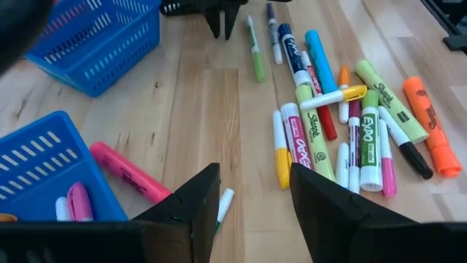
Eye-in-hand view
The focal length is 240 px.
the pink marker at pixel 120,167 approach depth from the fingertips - 9.5 cm
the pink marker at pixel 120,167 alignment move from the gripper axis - left 11.5 cm, down 4.7 cm
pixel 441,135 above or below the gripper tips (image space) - above
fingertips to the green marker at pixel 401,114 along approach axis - 14.6 cm
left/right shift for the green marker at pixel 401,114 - right 16.7 cm
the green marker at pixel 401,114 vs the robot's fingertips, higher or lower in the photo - higher
